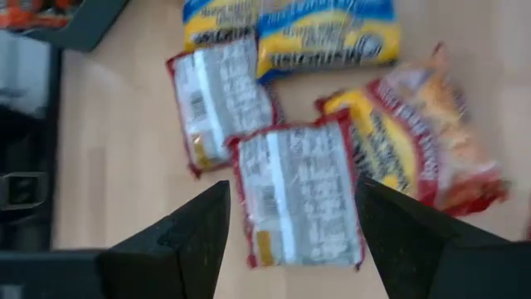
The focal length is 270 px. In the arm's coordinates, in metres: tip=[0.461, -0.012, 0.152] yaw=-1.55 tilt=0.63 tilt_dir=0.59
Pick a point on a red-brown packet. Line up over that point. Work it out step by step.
Red-brown packet: pixel (318, 193)
Spot straight below the gripper: (330, 195)
Gap right in the picture ≈ -0.010 m
Gap up in the picture ≈ 0.001 m
Picture right, in the arm's axes = (cos(yaw), sin(yaw)) = (cos(-1.55), sin(-1.55)) = (0.021, -1.000)
Picture up, in the arm's axes = (-sin(yaw), cos(yaw)) = (1.000, 0.021)
Move = gap right × picture right + gap up × picture up = -0.010 × (0.021, -1.000) + 0.001 × (1.000, 0.021) = (0.001, 0.010) m
Goal = tip + move = (0.461, -0.012) + (0.001, 0.010) = (0.462, -0.002) m
Distance to move = √(0.001² + 0.010²) = 0.010 m
Lined up to begin with (within 0.02 m)? 0.010 < 0.02, so yes
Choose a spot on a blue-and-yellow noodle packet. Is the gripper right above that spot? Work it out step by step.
Blue-and-yellow noodle packet: pixel (319, 34)
Spot straight below the gripper: (330, 195)
Gap right in the picture ≈ -0.003 m
Gap up in the picture ≈ 0.136 m
Picture right, in the arm's axes = (cos(yaw), sin(yaw)) = (cos(-1.55), sin(-1.55)) = (0.021, -1.000)
Picture up, in the arm's axes = (-sin(yaw), cos(yaw)) = (1.000, 0.021)
Move = gap right × picture right + gap up × picture up = -0.003 × (0.021, -1.000) + 0.136 × (1.000, 0.021) = (0.136, 0.006) m
Goal = tip + move = (0.461, -0.012) + (0.136, 0.006) = (0.597, -0.006) m
Distance to move = √(0.136² + 0.006²) = 0.136 m
Lined up (within 0.02 m)? 0.136 ≥ 0.02, so no
